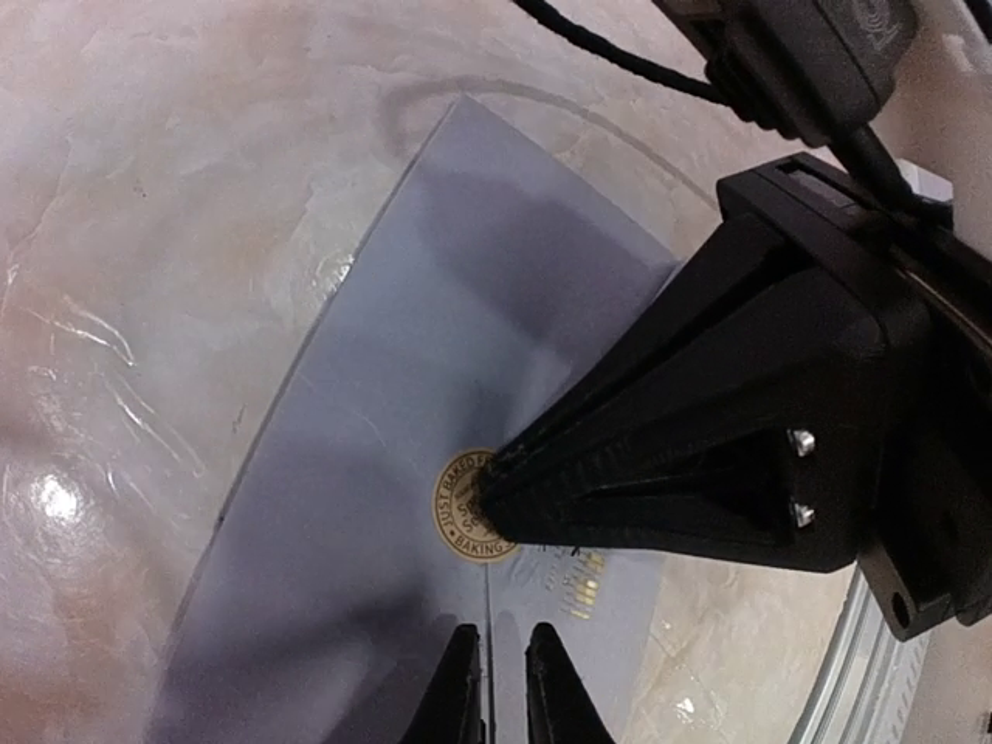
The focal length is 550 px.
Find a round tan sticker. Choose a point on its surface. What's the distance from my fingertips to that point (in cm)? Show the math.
Where the fingertips would meet: at (504, 643), depth ≈ 9.4 cm
Round tan sticker: at (462, 527), depth ≈ 11.7 cm
Ahead = object depth - fingertip depth = 11.7 - 9.4 = 2.3 cm
Right of the fingertips ≈ -0.9 cm
Down from the fingertips ≈ -1.7 cm
Straight-line distance = √(ahead² + right² + down²) = √(2.3² + (-0.9)² + (-1.7)²) = 3.0 cm
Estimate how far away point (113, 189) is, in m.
0.094
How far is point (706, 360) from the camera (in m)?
0.085
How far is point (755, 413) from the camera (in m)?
0.079
